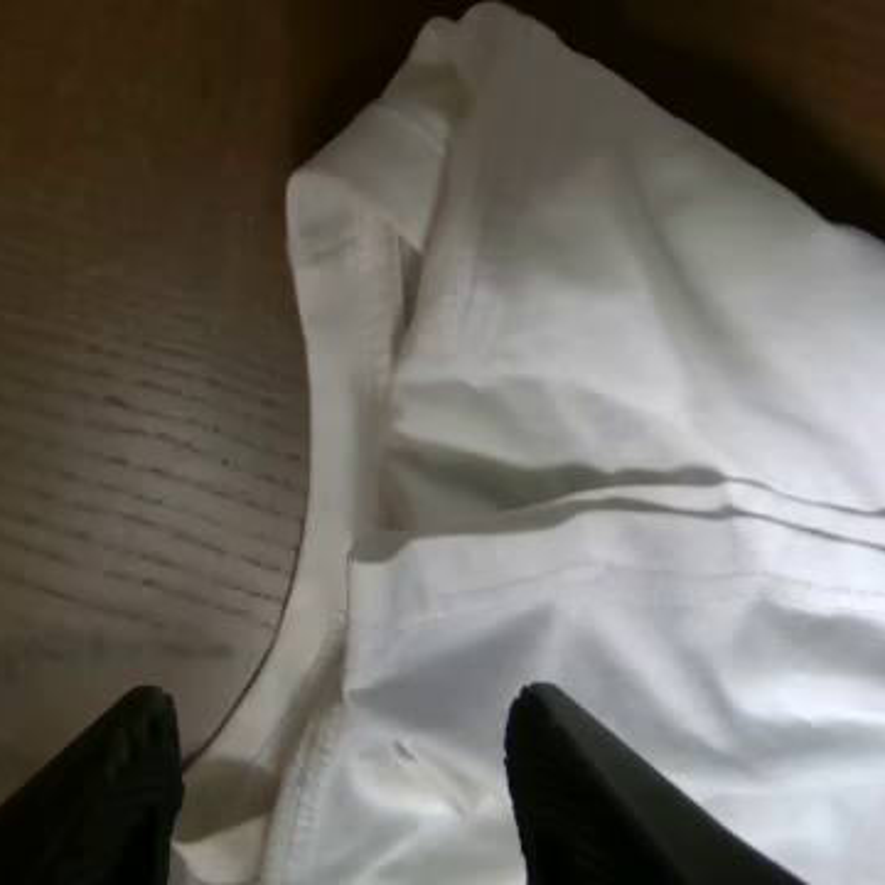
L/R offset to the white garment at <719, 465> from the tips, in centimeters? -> right: 8.2
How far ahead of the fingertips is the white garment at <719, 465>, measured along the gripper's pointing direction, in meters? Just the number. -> 0.083
